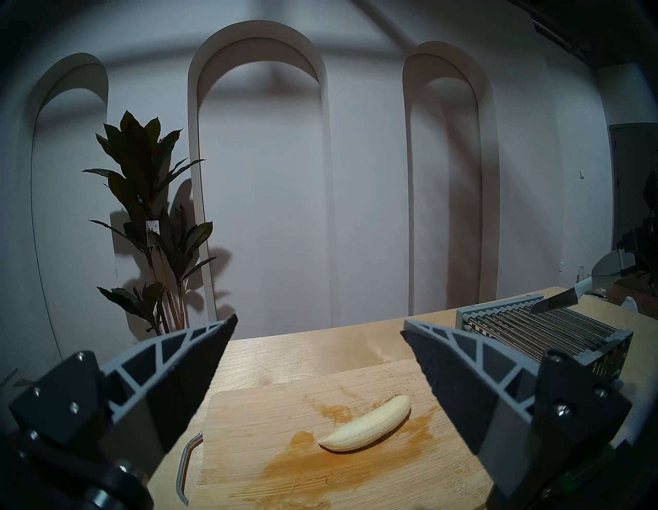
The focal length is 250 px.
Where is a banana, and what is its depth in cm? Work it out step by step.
Location: (368, 427)
Opposite edges: (361, 416), (374, 440)
Size in the image = sqrt((374 - 361)**2 + (440 - 416)**2) = 27 px
Physical size ~ 3.0 cm
Depth = focal length * physical size / size in the image = 250 * 3.0 / 27 = 27.8 cm
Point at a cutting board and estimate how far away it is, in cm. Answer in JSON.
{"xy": [263, 457], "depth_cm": 24.6}
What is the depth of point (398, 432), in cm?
27.0
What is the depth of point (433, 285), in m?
1.957
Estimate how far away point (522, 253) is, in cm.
188.5
